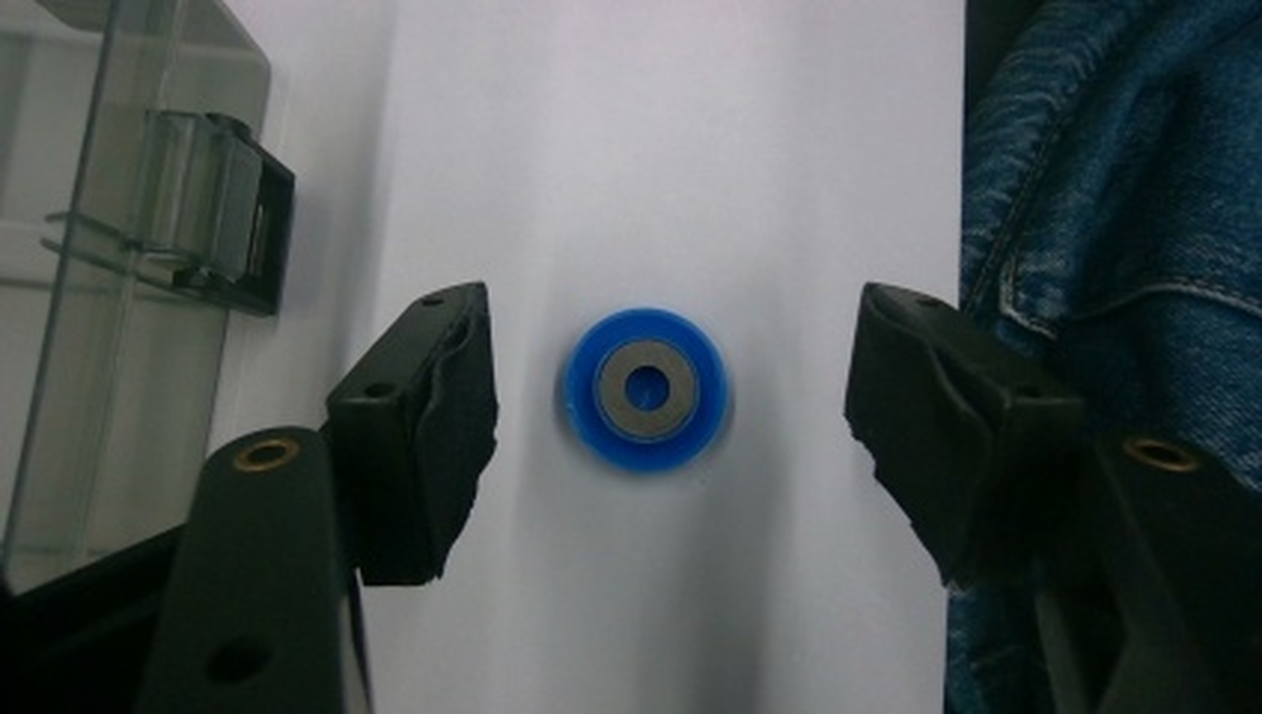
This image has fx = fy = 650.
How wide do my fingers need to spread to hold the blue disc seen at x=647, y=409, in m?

About 0.030 m.

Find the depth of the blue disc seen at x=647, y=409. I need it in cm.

About 11.8 cm.

